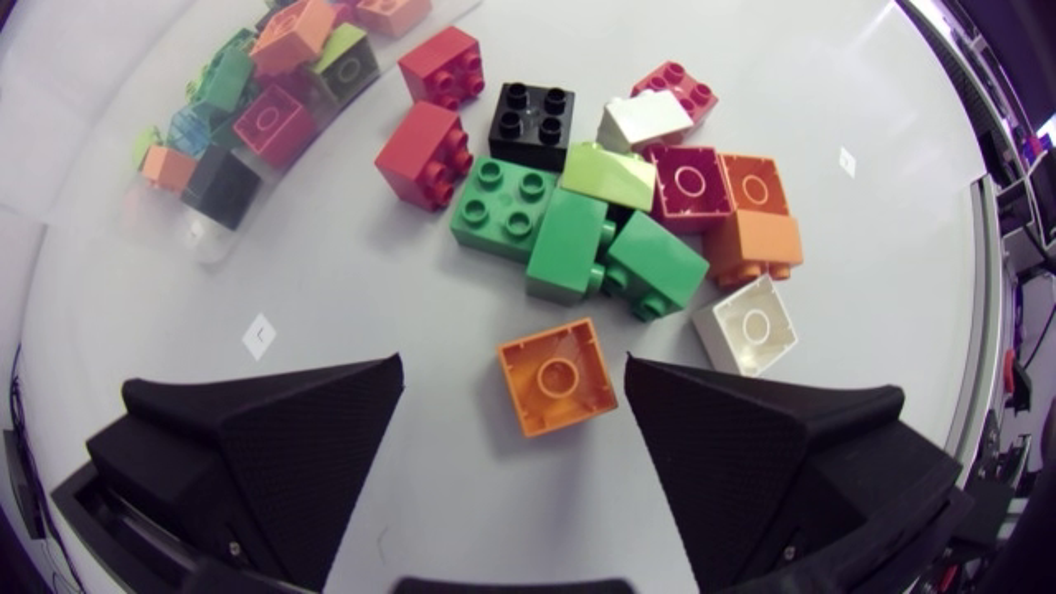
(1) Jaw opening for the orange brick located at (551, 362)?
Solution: That'd be about 3.2 centimetres.
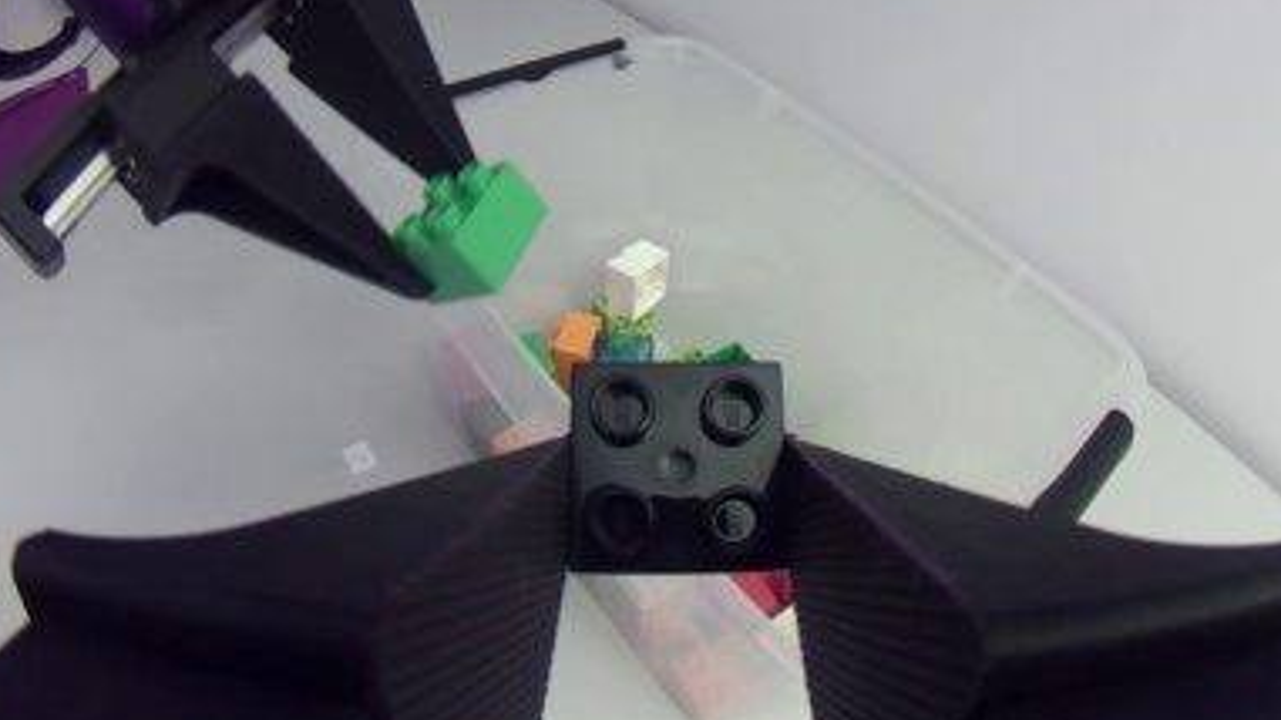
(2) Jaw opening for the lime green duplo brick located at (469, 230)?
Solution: That'd be about 3.7 centimetres.
